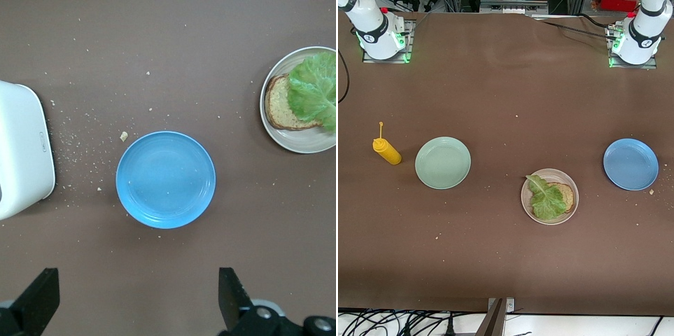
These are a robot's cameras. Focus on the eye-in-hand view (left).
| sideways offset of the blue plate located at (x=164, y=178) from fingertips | 2.5 centimetres right |
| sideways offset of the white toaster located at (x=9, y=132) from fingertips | 21.0 centimetres left |
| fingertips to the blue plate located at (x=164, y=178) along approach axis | 39.5 centimetres |
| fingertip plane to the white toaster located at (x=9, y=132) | 24.5 centimetres |
